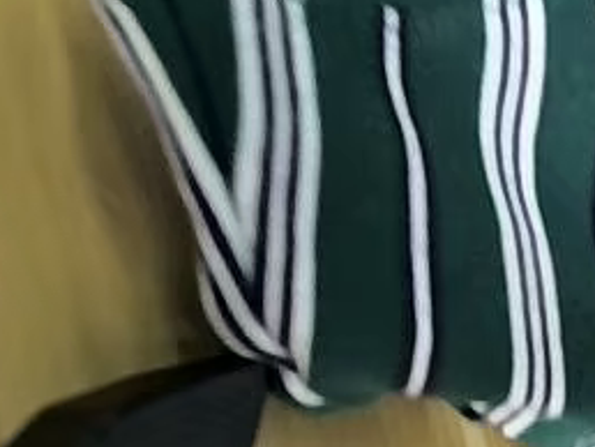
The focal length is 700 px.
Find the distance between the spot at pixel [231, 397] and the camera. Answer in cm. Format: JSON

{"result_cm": 8.3}

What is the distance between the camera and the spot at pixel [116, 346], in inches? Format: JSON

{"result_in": 4.1}

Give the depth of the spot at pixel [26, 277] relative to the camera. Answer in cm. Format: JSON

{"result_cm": 10.4}

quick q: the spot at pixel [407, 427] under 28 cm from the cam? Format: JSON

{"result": true}

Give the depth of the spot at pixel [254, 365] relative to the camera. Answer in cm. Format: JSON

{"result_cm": 8.6}

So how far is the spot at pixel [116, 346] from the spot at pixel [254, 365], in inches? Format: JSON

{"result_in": 1.1}

